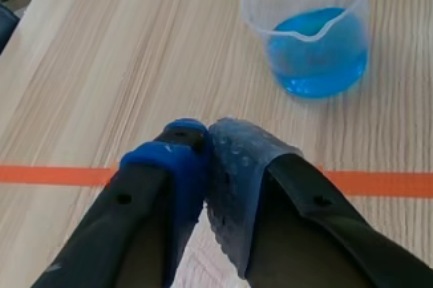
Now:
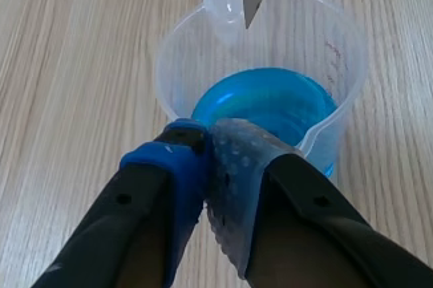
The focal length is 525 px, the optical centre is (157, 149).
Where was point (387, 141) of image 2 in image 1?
[408, 54]
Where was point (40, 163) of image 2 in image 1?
[169, 78]
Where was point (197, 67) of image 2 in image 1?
[272, 2]
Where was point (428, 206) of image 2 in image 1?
[429, 92]
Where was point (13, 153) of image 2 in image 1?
[152, 73]
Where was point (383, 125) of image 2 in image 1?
[407, 45]
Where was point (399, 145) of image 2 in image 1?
[416, 56]
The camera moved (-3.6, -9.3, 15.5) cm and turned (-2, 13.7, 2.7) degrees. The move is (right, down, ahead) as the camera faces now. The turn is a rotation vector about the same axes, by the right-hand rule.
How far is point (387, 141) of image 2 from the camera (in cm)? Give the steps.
Match in image 1: (408, 54)
Lens distortion: small
With the camera's turn undone = (408, 54) rotated by (2, -13.7, -2.7) degrees = (264, 35)
Shift in x = 264 − 387 = -123 px
Pixels from centre = 264 − 157 = 107 px
Depth = (focal length × move right − pixels from centre × move ahead) ÷ shift = (525 × (-3.6) − 107 × 15.5) ÷ (-123) = (-1890 − 1658.5) ÷ (-123) = -3548.5 ÷ (-123) = 28.8 cm
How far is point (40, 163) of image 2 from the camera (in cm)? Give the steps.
Match in image 1: (169, 78)
Lens distortion: small
With the camera's turn undone = (169, 78) rotated by (2, -13.7, -2.7) degrees = (37, 60)
Shift in y = 60 − 163 = -103 px
Pixels from centre = 60 − 149 = -89 px
Depth = (focal length × move down − pixels from centre × move ahead) ÷ shift = (525 × (-9.3) − (-89) × 15.5) ÷ (-103) = (-4882.5 − (-1379.5)) ÷ (-103) = -3503 ÷ (-103) = 34.0 cm
